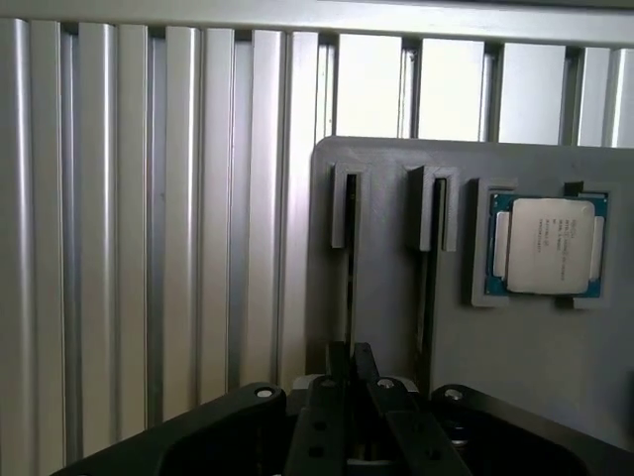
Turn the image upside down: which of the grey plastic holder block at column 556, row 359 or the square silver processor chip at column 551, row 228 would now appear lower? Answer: the square silver processor chip
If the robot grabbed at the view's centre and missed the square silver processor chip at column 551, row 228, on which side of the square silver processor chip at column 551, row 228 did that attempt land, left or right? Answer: left
